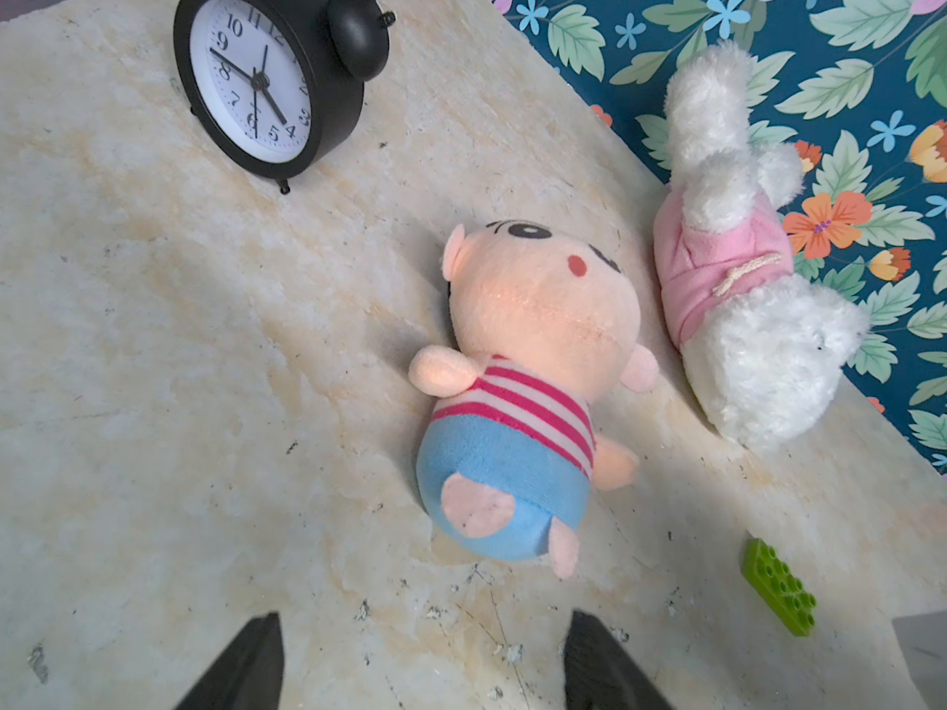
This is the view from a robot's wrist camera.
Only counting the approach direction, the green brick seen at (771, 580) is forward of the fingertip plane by 19.0 centimetres.
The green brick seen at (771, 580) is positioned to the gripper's right.
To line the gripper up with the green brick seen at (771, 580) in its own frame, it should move 25.3 centimetres to the right and 20.7 centimetres down.
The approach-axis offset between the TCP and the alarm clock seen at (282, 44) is 20.0 centimetres.
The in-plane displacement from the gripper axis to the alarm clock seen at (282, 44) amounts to 6.8 centimetres to the left and 11.0 centimetres up.
